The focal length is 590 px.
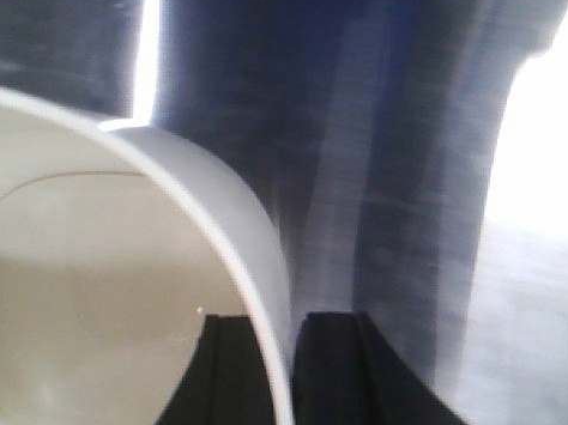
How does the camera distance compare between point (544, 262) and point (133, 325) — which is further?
point (544, 262)

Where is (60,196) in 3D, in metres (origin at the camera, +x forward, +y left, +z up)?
(0.166, 0.062, 0.004)

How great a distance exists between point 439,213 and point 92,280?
0.129m

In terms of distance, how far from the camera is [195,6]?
0.796 feet

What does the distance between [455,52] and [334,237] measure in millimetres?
86

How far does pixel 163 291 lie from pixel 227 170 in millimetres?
64

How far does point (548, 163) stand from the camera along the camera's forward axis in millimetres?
228

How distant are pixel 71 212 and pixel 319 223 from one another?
0.097 metres

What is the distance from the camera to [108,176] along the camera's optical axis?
16.8 cm

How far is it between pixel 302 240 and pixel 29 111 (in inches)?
5.54

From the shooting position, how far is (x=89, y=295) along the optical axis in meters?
0.174

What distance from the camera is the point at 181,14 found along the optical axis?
242mm

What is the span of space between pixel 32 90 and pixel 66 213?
0.315 ft

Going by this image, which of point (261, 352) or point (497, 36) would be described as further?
point (497, 36)

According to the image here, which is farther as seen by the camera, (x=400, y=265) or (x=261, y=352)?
(x=400, y=265)

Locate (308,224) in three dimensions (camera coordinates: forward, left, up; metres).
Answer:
(0.230, -0.010, -0.005)

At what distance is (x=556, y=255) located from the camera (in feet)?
0.749

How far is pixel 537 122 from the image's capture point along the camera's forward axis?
0.228 metres

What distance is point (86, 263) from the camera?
6.85 inches

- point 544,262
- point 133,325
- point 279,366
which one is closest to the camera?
point 279,366

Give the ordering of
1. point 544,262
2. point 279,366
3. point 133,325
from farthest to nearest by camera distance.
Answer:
point 544,262 → point 133,325 → point 279,366

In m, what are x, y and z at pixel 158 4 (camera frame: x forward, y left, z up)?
(0.243, 0.052, 0.086)

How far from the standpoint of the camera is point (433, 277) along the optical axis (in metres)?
0.229
